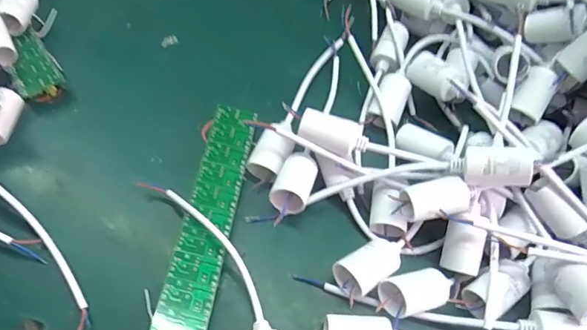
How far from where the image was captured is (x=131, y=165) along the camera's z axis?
1.312ft

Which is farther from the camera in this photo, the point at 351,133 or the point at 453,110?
the point at 453,110

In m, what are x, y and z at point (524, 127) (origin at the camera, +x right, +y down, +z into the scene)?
(0.192, -0.031, 0.402)

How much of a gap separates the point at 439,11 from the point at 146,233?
333 millimetres

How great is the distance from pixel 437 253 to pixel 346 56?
213 mm

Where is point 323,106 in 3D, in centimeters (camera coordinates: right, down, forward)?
(2.8, -5.4, 44.4)

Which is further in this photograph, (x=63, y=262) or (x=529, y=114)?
(x=529, y=114)

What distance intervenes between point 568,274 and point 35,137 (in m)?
0.428

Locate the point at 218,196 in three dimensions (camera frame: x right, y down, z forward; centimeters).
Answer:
(-5.9, 2.5, 37.1)

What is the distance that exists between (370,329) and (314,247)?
83mm

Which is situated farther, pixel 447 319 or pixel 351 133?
pixel 351 133

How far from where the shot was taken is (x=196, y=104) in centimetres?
44.6

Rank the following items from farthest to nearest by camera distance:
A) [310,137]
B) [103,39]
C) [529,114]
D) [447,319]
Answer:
[103,39] → [529,114] → [310,137] → [447,319]

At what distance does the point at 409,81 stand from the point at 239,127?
15.9cm

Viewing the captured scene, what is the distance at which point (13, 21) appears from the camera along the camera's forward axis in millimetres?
432

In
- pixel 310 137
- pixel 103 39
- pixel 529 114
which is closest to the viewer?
pixel 310 137

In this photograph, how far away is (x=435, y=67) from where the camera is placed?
415 mm

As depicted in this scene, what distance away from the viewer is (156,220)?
37.5 centimetres

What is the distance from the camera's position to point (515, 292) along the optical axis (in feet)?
1.116

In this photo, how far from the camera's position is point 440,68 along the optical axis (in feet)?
1.352

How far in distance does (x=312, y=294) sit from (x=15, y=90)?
0.309m

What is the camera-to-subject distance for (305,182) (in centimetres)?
37.2

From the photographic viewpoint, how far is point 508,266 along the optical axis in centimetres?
34.8
